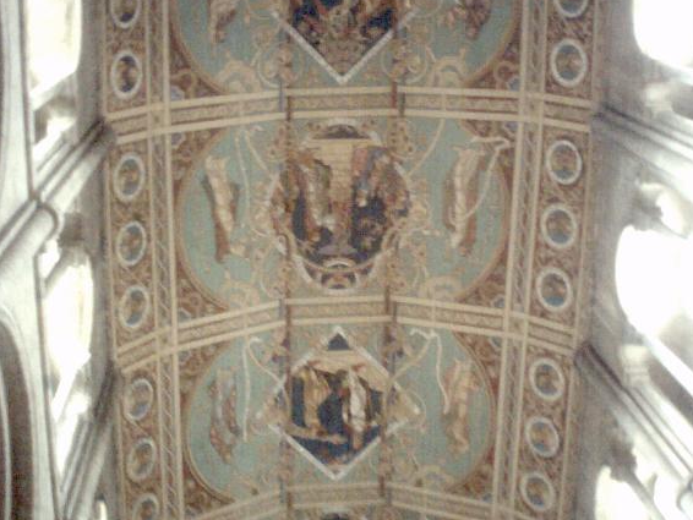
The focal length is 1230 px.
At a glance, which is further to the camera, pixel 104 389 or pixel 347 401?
pixel 347 401

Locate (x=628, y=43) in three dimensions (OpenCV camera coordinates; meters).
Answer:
(2.46, -1.89, 10.69)

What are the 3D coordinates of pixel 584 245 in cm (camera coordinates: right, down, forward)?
(230, -14, 1185)

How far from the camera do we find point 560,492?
12.7m

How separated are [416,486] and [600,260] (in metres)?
3.75

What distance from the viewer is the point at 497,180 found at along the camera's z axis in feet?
40.9

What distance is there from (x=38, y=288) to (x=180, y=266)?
401 cm

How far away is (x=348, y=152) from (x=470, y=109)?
53.7 inches

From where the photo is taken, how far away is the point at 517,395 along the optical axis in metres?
12.9

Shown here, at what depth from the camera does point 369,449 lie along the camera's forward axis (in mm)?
13841

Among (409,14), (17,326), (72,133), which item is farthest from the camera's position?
(409,14)

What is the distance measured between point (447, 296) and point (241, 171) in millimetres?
2566

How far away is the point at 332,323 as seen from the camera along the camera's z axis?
13354mm

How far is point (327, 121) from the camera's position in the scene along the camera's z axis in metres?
12.6

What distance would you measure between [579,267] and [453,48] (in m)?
2.50

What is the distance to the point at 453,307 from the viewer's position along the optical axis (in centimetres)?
1305

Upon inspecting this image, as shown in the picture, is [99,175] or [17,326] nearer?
[17,326]

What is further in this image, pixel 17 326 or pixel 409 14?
pixel 409 14

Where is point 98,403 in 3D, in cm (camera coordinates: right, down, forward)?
(-229, 132, 1130)

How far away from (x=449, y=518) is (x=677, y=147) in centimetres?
596

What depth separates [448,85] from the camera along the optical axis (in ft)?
40.5

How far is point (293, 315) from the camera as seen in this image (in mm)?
13286

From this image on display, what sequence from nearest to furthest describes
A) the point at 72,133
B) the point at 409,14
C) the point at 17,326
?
the point at 17,326, the point at 72,133, the point at 409,14
